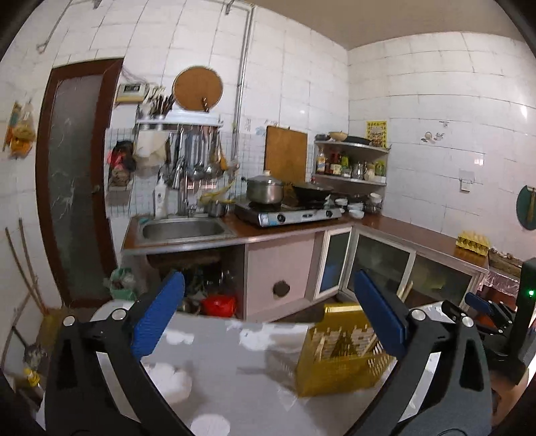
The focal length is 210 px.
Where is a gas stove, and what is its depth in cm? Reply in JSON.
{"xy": [265, 215], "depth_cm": 115.7}
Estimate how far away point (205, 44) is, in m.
1.133
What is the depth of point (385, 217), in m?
1.738
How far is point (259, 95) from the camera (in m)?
1.485
